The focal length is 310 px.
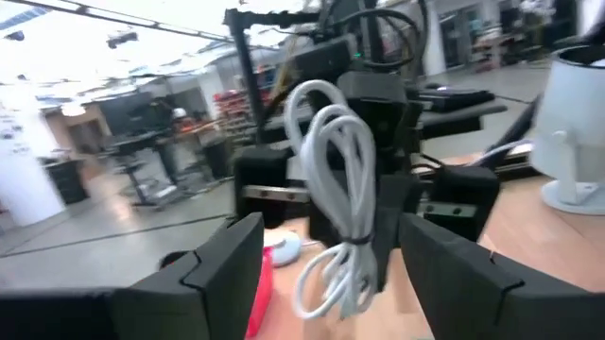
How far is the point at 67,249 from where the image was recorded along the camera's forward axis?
3301 mm

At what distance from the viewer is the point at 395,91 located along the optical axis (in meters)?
0.206

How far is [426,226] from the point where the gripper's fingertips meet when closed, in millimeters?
32

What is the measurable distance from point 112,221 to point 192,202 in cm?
109.3

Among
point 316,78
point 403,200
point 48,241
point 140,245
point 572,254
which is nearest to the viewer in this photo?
point 403,200

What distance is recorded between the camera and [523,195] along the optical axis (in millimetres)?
466

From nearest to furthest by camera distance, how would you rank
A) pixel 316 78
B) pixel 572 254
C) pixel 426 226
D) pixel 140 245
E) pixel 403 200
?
1. pixel 426 226
2. pixel 403 200
3. pixel 316 78
4. pixel 572 254
5. pixel 140 245

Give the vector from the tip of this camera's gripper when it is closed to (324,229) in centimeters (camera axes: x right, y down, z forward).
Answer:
(0.3, 2.0, 10.1)

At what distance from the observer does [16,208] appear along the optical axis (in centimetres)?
416.8

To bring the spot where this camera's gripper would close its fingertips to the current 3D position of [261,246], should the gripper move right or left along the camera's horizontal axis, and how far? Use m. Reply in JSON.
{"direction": "left", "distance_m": 0.024}

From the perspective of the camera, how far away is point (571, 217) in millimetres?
389

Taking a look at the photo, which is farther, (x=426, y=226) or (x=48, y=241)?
(x=48, y=241)

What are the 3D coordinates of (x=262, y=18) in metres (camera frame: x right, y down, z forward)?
(-0.144, -0.520, 1.026)

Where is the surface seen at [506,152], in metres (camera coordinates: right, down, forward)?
(0.341, -0.034, 0.516)

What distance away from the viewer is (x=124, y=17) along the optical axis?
3.805m

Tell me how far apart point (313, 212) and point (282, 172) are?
0.037 m

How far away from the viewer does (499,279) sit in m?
0.061

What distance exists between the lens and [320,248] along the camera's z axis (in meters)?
0.483

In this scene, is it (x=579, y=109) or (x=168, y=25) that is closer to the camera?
(x=579, y=109)

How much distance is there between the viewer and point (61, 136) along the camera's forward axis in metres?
4.623

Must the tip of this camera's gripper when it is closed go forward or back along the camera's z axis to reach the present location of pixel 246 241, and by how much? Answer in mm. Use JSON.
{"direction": "back", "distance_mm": 27}

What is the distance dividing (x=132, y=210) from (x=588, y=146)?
15.124ft

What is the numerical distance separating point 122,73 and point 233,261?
5346mm

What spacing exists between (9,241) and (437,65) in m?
6.481

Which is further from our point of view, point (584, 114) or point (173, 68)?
point (173, 68)

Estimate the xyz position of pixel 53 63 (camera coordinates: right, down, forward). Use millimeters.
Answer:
(-3570, -1547, 4292)

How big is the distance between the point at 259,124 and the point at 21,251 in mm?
4245
